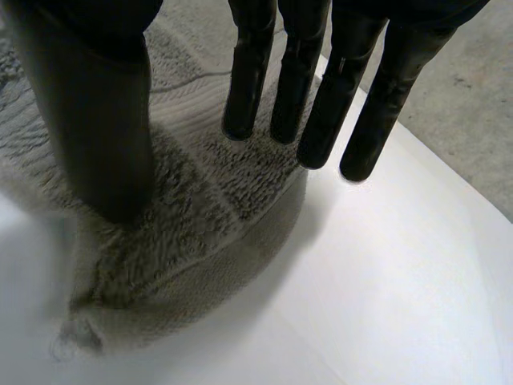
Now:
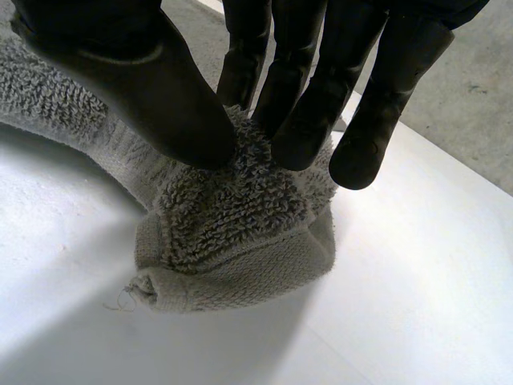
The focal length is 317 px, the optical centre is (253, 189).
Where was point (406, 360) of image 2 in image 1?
[363, 342]
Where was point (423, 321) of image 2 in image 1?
[386, 302]
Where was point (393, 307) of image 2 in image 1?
[356, 285]
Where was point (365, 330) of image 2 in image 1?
[320, 306]
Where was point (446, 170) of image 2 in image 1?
[422, 160]
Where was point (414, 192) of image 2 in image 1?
[390, 173]
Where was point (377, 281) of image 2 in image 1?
[340, 256]
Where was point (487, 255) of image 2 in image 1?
[455, 244]
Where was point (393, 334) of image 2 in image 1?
[351, 313]
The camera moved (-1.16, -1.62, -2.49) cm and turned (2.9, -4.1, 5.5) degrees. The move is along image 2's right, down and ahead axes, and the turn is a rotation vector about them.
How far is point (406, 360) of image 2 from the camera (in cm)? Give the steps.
In image 1: (363, 342)
Lens distortion: small
Without the rotation = (363, 342) rotated by (-2.9, 4.1, -5.5) degrees = (408, 354)
Parallax in y = 354 - 360 = -6 px, too small to triangulate
Depth ≈ 15.3 cm
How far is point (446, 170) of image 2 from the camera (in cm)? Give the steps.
In image 1: (422, 160)
Lens distortion: small
Without the rotation = (422, 160) rotated by (-2.9, 4.1, -5.5) degrees = (448, 157)
Parallax in y = 157 - 170 = -13 px
Pixels from centre = 157 - 189 = -32 px
Depth = (focal length · move down - pixels from centre · move ahead) / parallax = (317 · (-1.62) - (-32) · (-2.49)) / (-13) = (-513.54 - 79.68) / (-13) = -593.22 / (-13) = 45.6 cm
